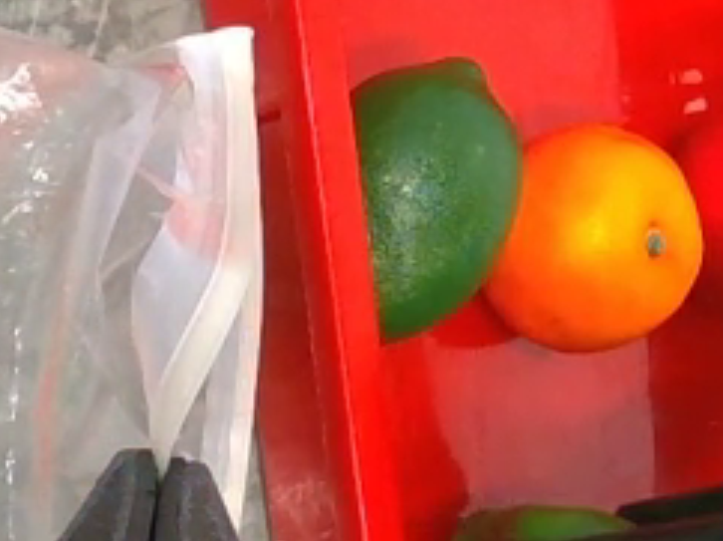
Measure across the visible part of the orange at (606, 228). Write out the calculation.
Actual size ~ 7.2 cm
Opposite edges: (571, 350), (634, 135)
Apparent size = sqrt((634 - 571)**2 + (350 - 135)**2) = 224 px
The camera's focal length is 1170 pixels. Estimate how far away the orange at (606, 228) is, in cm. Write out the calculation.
Distance from the camera = focal length * actual size / apparent size = 1170 * 7.2 / 224 = 37.6 cm
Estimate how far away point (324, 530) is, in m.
0.334
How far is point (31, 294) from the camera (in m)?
0.348
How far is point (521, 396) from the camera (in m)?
0.421
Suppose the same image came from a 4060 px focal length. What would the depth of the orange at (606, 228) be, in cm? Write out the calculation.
Distance from the camera = focal length * actual size / apparent size = 4060 * 7.2 / 224 = 130.5 cm
